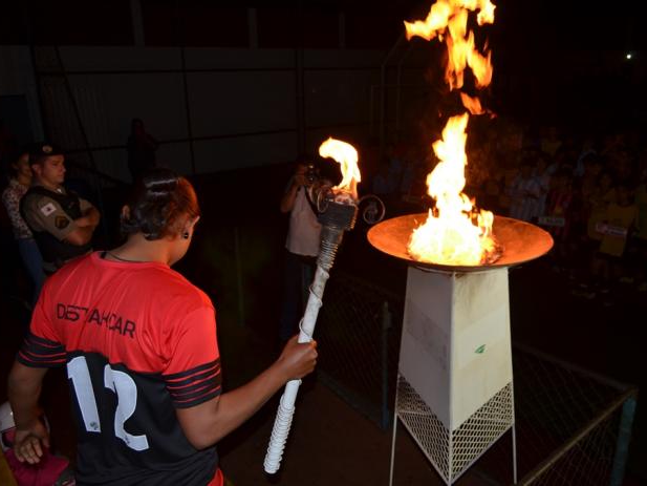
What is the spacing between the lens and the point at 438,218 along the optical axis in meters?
3.53

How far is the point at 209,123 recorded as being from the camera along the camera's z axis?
16.6m

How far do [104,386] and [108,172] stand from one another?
1372 cm

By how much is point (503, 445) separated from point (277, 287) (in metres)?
4.34

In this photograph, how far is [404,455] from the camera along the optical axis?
4.28m

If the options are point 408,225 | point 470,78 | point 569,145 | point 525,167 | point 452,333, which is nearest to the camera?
point 452,333

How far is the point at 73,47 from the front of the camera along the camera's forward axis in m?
14.0

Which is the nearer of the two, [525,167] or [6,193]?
[6,193]

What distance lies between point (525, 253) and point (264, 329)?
170 inches

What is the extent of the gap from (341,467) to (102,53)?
13.8 meters

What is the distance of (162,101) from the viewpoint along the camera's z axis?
15.5 m

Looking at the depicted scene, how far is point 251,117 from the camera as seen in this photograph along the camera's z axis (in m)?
17.5

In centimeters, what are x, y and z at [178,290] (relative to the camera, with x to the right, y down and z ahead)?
(-54, 18, 197)

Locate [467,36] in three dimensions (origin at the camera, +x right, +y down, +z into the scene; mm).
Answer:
(1179, -1695, 4306)

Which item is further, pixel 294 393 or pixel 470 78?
pixel 470 78

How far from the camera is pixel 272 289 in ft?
26.1

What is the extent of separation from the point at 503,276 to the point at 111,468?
2300mm

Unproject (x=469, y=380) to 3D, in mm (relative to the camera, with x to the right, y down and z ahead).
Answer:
(859, 810, 3092)

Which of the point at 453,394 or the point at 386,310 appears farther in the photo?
the point at 386,310

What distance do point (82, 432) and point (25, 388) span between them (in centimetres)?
33

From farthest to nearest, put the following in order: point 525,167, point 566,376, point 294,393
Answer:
point 525,167
point 566,376
point 294,393

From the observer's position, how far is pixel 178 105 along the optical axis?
52.1ft

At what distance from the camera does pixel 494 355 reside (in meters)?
3.26
